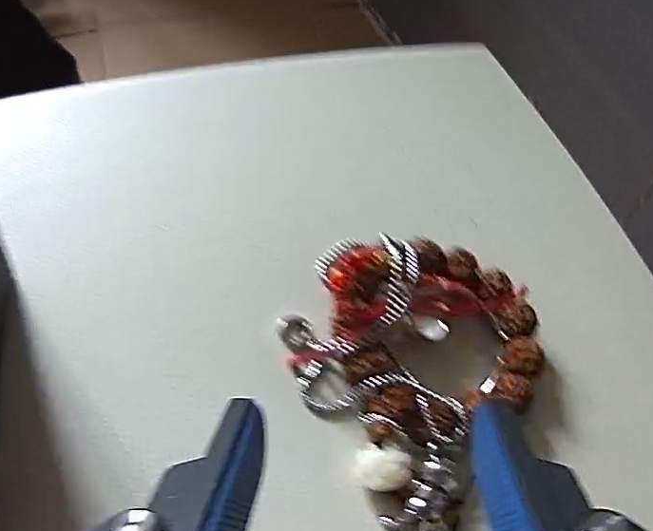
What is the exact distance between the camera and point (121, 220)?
245 mm

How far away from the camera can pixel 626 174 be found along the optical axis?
2.174 ft

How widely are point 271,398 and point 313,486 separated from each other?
0.121ft

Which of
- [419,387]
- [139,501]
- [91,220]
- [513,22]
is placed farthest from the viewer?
[513,22]

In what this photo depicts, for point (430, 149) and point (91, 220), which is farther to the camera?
point (430, 149)

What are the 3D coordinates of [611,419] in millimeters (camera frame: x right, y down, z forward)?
(125, 68, 230)

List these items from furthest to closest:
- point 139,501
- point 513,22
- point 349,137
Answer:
point 513,22, point 349,137, point 139,501

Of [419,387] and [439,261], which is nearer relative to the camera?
[419,387]

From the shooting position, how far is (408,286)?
0.230 metres

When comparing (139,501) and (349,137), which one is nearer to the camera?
(139,501)

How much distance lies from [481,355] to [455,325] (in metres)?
0.017

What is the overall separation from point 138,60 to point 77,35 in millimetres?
157

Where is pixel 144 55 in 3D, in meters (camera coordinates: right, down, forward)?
(-0.330, -0.374, 0.969)

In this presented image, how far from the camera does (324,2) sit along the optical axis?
1.162 meters

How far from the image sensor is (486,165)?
0.303 meters

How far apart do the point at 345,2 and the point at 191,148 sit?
1.043 metres

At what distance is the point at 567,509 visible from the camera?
0.253ft

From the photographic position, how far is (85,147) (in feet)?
0.867

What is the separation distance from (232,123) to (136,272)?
0.097 m

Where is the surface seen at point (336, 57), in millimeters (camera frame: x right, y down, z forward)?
(5, -124, 335)

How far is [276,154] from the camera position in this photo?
0.282m

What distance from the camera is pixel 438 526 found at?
19.0 cm

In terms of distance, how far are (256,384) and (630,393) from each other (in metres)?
0.167
